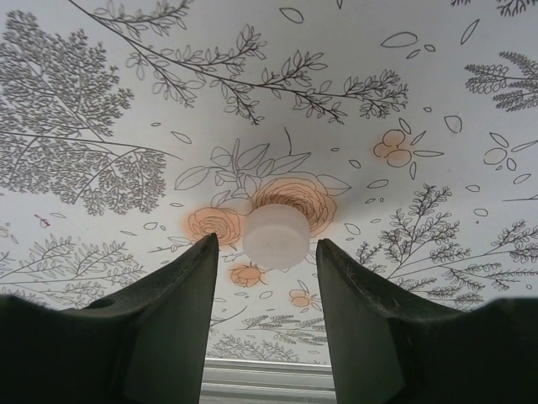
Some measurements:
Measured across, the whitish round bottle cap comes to 2.7 centimetres.
